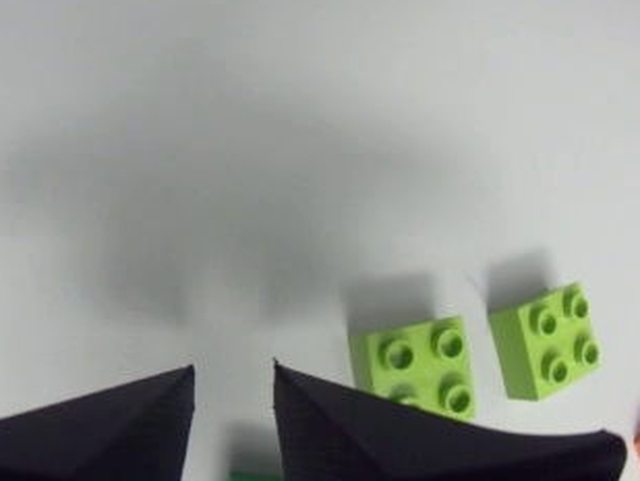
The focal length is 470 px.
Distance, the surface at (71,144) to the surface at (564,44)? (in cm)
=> Approx. 22.7 cm.
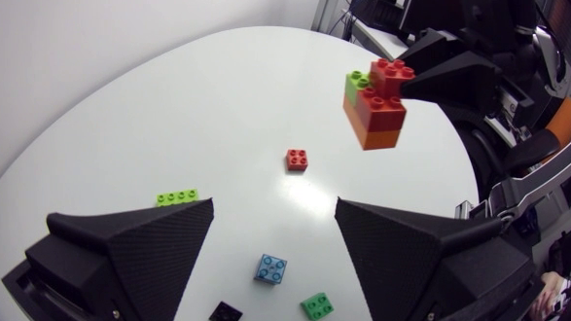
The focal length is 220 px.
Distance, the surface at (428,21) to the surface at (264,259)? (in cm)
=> Approx. 135.3 cm.
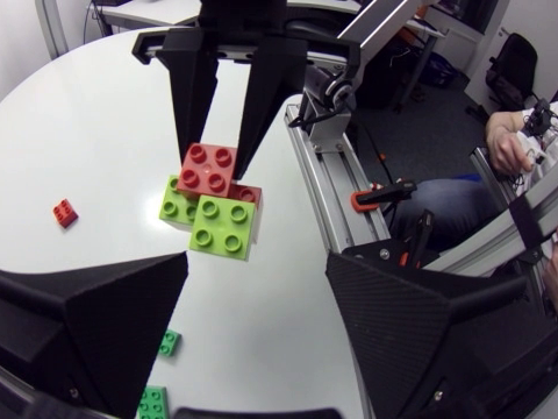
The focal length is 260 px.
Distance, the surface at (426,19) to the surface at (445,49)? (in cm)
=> Approx. 54.8 cm.
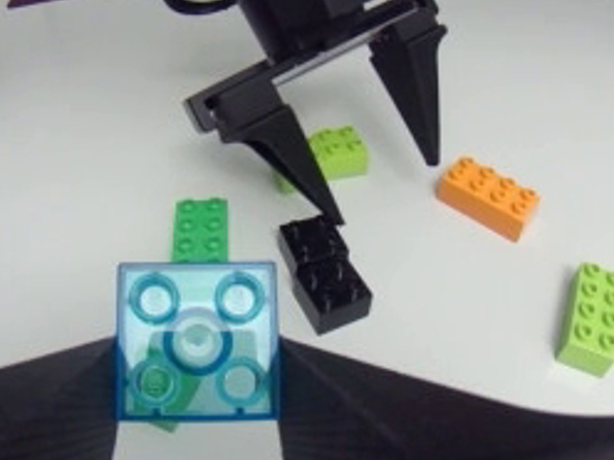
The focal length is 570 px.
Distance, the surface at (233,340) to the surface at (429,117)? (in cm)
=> Approx. 24.6 cm.
